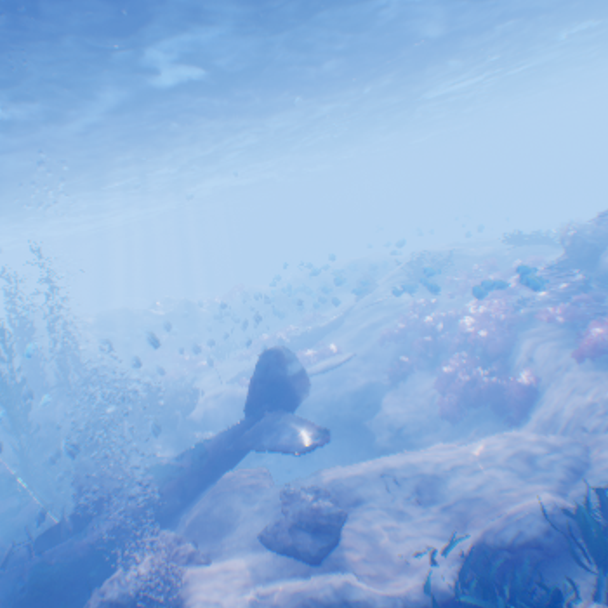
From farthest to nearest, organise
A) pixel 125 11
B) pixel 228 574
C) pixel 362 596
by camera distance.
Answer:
pixel 125 11, pixel 228 574, pixel 362 596

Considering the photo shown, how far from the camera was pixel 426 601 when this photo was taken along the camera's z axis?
8.80 meters

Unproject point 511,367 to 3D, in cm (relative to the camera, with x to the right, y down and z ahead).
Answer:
(618, 184, 1785)

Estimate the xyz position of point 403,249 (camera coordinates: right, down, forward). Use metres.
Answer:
(12.53, -7.39, 73.63)

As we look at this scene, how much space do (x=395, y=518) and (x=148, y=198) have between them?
47014 millimetres

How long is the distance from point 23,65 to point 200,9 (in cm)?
529

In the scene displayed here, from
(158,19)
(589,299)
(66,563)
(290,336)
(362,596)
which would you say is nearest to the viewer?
(362,596)

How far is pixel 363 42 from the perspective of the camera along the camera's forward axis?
861 inches

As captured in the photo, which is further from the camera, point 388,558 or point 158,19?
point 158,19

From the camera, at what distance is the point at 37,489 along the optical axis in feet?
57.4

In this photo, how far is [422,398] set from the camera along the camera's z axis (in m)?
20.1

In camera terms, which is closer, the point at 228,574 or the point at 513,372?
the point at 228,574

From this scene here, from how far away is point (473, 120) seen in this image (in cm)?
6262

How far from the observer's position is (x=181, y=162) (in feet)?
123

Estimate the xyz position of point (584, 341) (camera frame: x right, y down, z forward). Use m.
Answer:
(7.01, 0.87, 15.04)

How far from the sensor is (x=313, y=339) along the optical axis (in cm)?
2875

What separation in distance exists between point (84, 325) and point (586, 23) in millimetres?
33603

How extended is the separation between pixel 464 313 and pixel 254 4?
14.8 m

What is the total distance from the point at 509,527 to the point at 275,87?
20.9m

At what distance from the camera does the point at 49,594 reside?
34.7ft

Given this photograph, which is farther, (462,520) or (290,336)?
(290,336)

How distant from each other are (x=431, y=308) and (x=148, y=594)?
19.4 metres

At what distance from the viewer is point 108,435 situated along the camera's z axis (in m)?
19.6
